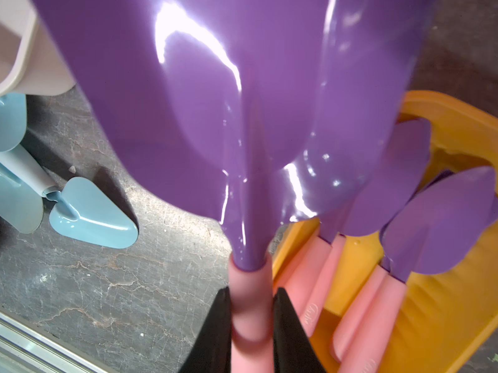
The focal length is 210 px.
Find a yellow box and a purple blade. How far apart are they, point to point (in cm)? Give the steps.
Yellow box: at (457, 305), depth ≈ 18.4 cm
Purple blade: at (450, 207), depth ≈ 17.8 cm
Gap in the image plane ≈ 8.1 cm
Depth gap = 18.4 - 17.8 = 0.6 cm
Total distance = √(gap in the image plane² + depth gap²) = √(8.1² + 0.6²) = 8.1 cm
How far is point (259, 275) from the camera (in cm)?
7.6
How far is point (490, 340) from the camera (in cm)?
22.9
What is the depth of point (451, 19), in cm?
17.8
